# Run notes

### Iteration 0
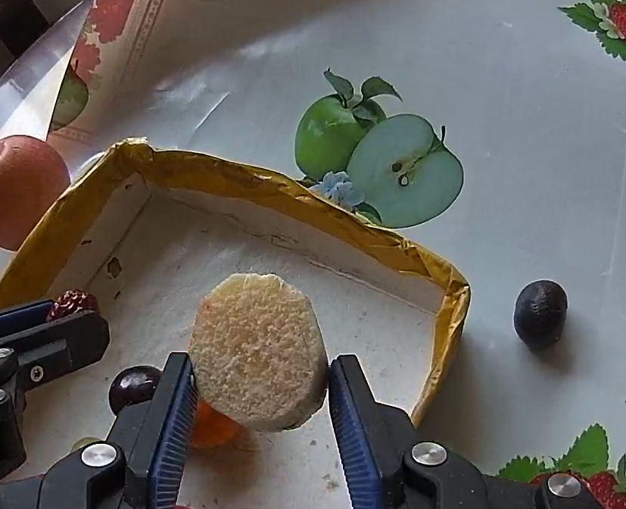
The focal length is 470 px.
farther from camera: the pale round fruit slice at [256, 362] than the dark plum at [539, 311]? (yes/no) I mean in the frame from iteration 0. no
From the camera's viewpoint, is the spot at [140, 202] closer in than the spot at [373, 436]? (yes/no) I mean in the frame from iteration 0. no

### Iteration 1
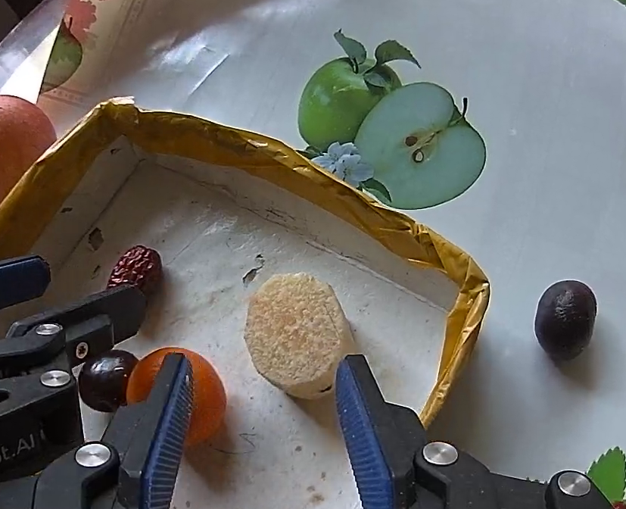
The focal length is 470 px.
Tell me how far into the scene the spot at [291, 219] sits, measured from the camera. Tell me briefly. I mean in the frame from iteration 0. Approximately 21 cm.
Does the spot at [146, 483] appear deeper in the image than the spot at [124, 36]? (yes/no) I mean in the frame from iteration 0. no
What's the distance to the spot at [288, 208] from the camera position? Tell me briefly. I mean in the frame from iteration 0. The depth is 20 cm.
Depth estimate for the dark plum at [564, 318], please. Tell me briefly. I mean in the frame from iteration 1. Roughly 14 cm.
